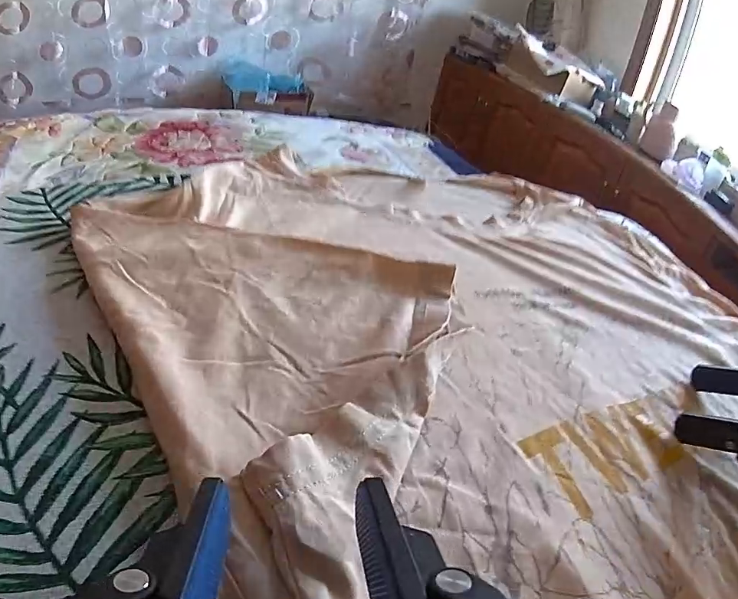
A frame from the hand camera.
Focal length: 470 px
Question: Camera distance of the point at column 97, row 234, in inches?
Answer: As far as I can tell, the point at column 97, row 234 is 8.1 in from the camera.

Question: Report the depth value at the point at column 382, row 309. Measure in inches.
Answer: Along the camera's viewing axis, the point at column 382, row 309 is 8.7 in out.

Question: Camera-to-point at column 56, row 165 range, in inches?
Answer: The distance from the camera to the point at column 56, row 165 comes out to 31.0 in.

